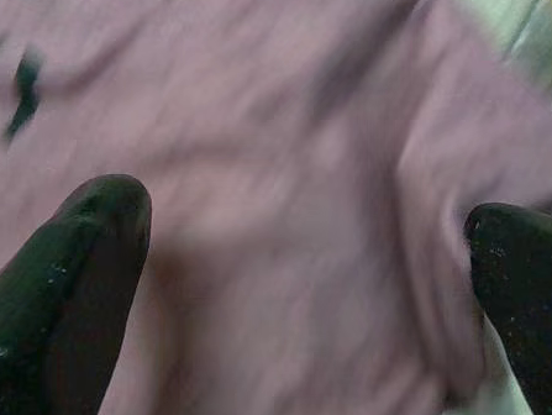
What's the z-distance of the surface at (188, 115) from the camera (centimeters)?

13.6

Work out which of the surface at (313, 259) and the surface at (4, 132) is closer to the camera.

surface at (313, 259)

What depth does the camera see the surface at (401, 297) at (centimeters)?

11.2

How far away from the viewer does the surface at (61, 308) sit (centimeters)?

6.4

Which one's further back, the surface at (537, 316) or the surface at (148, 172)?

surface at (148, 172)

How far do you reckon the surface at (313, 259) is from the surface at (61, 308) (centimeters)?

6.3

